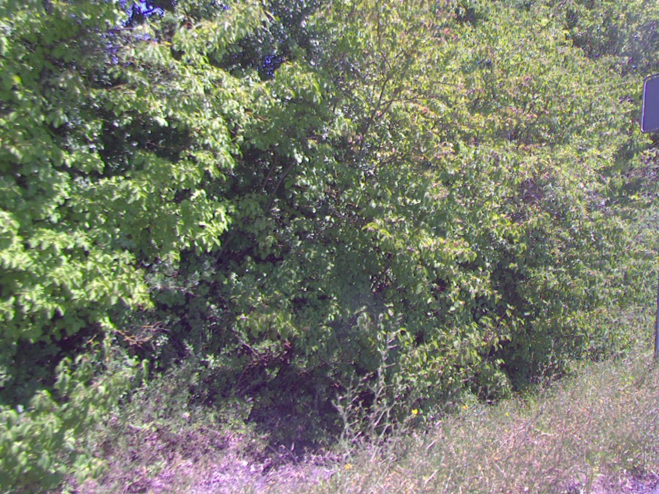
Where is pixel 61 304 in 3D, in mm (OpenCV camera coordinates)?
(-1582, 328, 3439)

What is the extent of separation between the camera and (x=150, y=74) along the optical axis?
13.2 ft

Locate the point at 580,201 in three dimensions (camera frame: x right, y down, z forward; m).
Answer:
(2.81, -0.50, 6.24)

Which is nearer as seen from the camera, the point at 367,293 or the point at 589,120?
the point at 367,293

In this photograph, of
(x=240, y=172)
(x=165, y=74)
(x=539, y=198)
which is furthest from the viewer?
(x=240, y=172)

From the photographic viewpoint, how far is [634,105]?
8014 mm

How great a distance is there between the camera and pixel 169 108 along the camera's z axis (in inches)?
177

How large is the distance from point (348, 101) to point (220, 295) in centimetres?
206

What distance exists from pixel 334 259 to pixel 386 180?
1008mm

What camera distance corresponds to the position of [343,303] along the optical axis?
16.9 ft

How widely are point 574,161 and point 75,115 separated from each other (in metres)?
5.27

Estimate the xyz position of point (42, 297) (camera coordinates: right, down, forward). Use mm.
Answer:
(-1651, 280, 3344)

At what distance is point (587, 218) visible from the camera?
594 cm

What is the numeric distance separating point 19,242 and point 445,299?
3862 millimetres

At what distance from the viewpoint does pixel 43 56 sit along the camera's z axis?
12.2ft

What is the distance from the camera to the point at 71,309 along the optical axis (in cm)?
395

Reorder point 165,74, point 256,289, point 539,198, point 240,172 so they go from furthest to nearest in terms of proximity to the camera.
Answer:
point 240,172 → point 539,198 → point 256,289 → point 165,74

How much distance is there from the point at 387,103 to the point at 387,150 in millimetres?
449

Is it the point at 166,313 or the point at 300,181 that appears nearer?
the point at 300,181

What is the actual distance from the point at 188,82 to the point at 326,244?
1748mm

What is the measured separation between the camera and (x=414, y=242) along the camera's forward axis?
4164 mm

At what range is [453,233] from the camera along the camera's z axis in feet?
17.4

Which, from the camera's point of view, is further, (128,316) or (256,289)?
(128,316)
